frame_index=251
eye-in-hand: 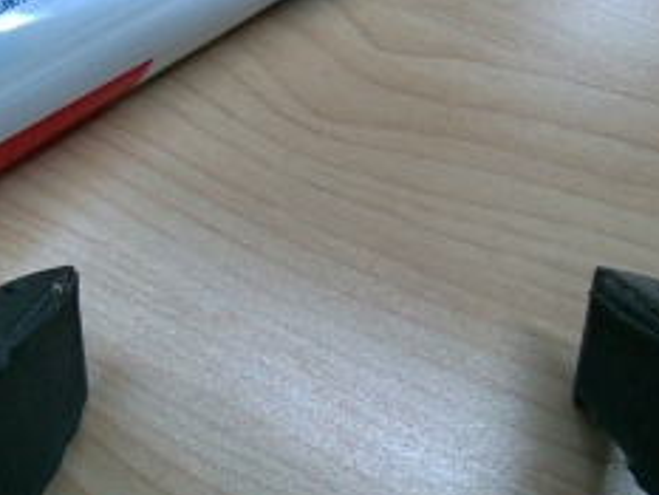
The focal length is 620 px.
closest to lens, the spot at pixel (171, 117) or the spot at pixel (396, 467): The spot at pixel (396, 467)
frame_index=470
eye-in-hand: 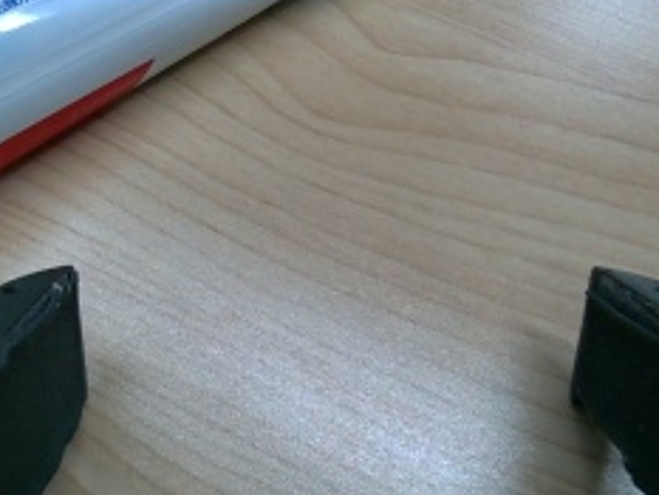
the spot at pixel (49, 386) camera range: 7 cm
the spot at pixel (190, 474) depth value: 9 cm
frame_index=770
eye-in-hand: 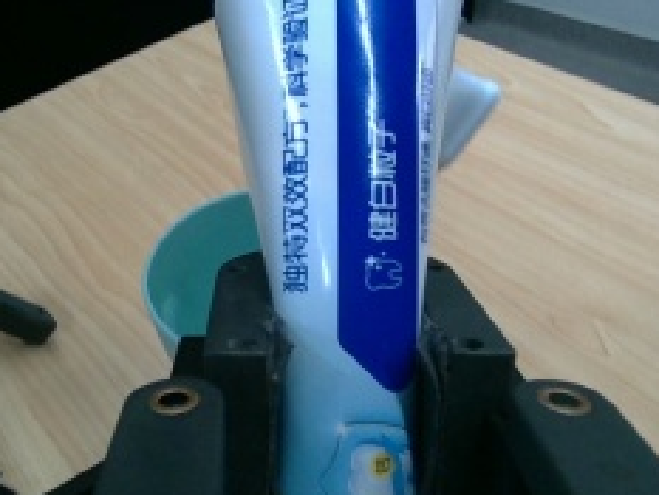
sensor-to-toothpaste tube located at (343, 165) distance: 7 cm
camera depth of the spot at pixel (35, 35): 79 cm
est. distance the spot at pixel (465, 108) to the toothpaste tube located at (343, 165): 12 cm
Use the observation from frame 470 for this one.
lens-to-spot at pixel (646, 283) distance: 8 cm
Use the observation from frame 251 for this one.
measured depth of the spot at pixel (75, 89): 11 cm
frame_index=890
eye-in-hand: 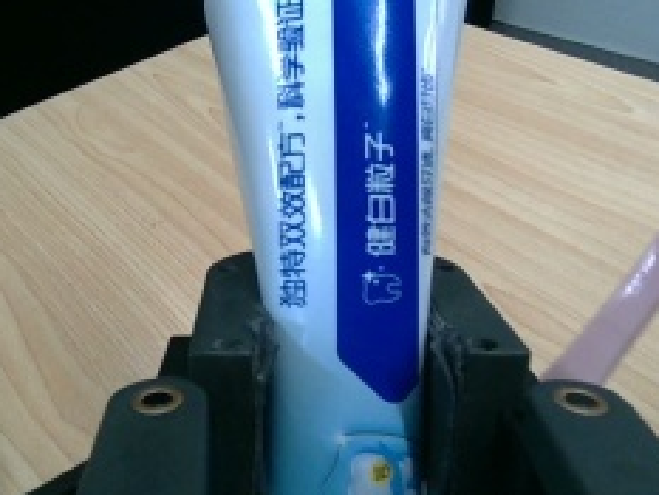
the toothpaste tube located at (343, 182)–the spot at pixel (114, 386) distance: 19 cm
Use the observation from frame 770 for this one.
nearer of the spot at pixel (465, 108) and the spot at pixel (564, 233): The spot at pixel (465, 108)
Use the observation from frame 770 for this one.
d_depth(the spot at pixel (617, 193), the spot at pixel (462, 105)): 20 cm
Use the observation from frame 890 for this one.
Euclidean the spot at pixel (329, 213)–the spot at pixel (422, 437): 3 cm
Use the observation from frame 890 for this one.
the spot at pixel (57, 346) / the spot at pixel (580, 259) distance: 23 cm
